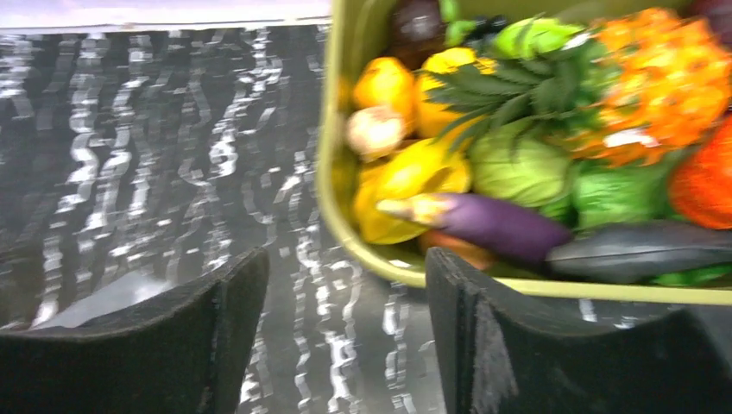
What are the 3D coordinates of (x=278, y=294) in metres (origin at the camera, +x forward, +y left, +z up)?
(0.403, 0.095, -0.090)

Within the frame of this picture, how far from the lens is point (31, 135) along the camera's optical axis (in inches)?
19.24

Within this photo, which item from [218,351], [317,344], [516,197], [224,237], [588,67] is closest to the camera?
[218,351]

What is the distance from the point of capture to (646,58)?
23.0 cm

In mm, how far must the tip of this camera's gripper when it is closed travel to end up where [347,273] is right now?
255

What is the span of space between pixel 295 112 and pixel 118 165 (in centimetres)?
23.2

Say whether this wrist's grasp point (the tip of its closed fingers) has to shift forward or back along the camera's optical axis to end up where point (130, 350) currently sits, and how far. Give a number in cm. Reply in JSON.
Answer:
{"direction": "back", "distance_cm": 9.0}

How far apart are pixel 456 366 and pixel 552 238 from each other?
18.5 centimetres

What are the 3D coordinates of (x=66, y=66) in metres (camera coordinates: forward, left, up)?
(0.510, 0.414, 0.199)

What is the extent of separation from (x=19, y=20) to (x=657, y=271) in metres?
0.803

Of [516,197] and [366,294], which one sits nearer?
[516,197]

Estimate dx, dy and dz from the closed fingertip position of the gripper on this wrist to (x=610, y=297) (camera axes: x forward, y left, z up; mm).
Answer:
(57, -144, -31)

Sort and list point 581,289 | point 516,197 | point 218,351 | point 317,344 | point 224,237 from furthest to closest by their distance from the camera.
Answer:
point 224,237, point 317,344, point 516,197, point 581,289, point 218,351

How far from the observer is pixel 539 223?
0.851 feet

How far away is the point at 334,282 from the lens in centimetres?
39.9

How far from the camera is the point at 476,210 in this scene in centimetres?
25.6

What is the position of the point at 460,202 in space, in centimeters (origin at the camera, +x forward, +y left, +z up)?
(25.7, -6.5, 0.6)

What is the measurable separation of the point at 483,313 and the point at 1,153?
655mm

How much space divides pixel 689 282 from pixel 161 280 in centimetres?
47.5

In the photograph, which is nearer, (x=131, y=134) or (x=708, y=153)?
(x=708, y=153)

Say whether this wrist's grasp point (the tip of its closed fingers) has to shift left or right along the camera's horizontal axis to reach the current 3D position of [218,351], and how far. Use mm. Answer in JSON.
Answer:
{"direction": "left", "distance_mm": 30}

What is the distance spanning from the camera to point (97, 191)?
0.458 m

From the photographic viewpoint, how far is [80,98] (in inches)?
19.45

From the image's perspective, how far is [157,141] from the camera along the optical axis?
465mm

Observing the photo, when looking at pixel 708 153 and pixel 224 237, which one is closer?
pixel 708 153

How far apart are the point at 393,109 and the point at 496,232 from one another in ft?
0.393

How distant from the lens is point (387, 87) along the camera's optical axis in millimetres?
288
